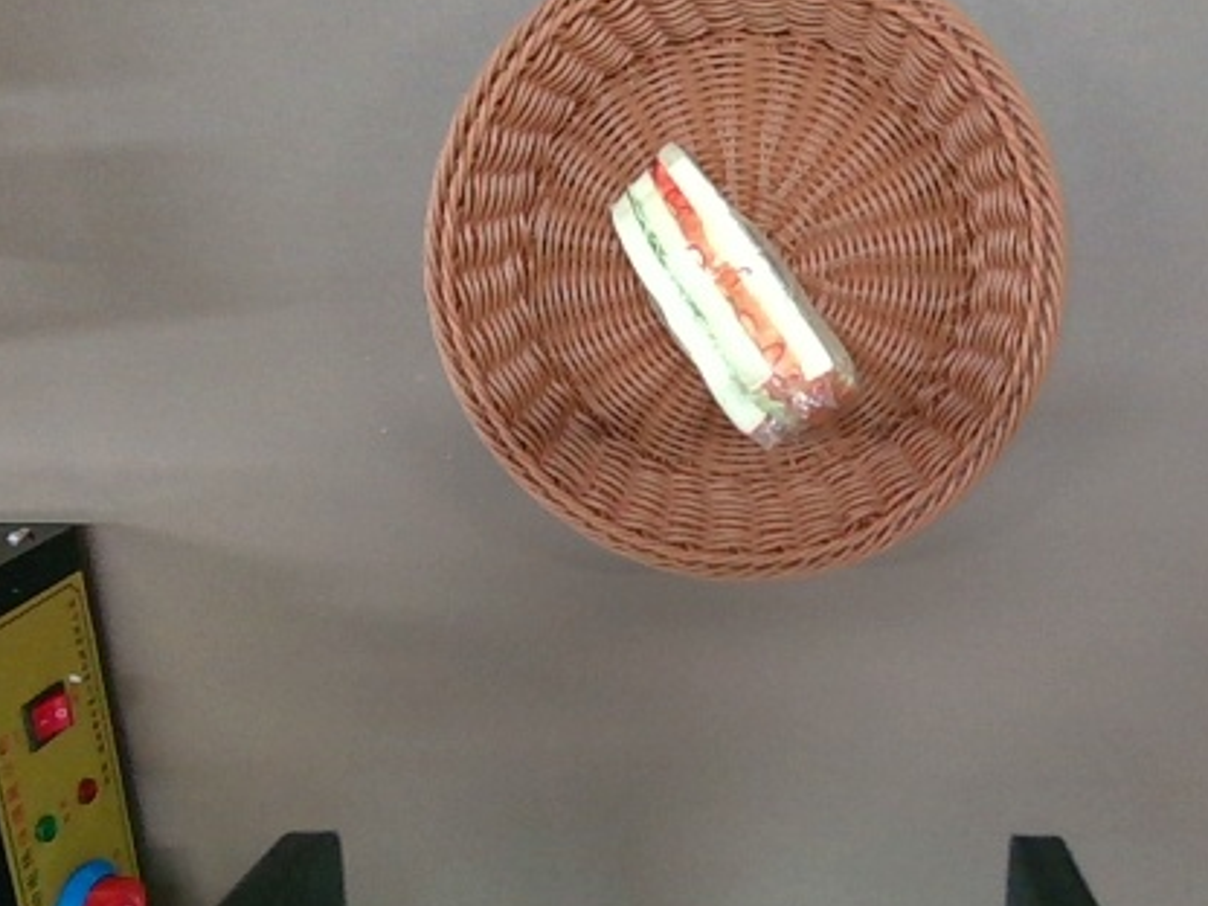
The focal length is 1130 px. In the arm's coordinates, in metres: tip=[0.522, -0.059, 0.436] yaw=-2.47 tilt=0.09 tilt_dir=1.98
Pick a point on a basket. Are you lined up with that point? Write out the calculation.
Basket: pixel (561, 129)
Spot straight below the gripper: (752, 430)
Error right in the image ≈ -0.092 m
Error up in the image ≈ 0.123 m
Image right, in the arm's axes = (cos(yaw), sin(yaw)) = (cos(-2.47), sin(-2.47)) = (-0.783, -0.622)
Image up, in the arm's axes = (-sin(yaw), cos(yaw)) = (0.622, -0.783)
Move = error right × image right + error up × image up = -0.092 × (-0.783, -0.622) + 0.123 × (0.622, -0.783) = (0.149, -0.039) m
New position = tip + move = (0.522, -0.059) + (0.149, -0.039) = (0.671, -0.098) m
Distance to move = √(0.149² + (-0.039)²) = 0.154 m
Lined up (within 0.02 m)? 0.154 ≥ 0.02, so no
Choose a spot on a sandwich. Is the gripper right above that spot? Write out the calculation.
Sandwich: pixel (730, 294)
Spot straight below the gripper: (752, 430)
Error right in the image ≈ -0.010 m
Error up in the image ≈ 0.052 m
Image right, in the arm's axes = (cos(yaw), sin(yaw)) = (cos(-2.47), sin(-2.47)) = (-0.783, -0.622)
Image up, in the arm's axes = (-sin(yaw), cos(yaw)) = (0.622, -0.783)
Move = error right × image right + error up × image up = -0.010 × (-0.783, -0.622) + 0.052 × (0.622, -0.783) = (0.040, -0.034) m
New position = tip + move = (0.522, -0.059) + (0.040, -0.034) = (0.562, -0.093) m
Distance to move = √(0.040² + (-0.034)²) = 0.052 m
Lined up (within 0.02 m)? 0.052 ≥ 0.02, so no
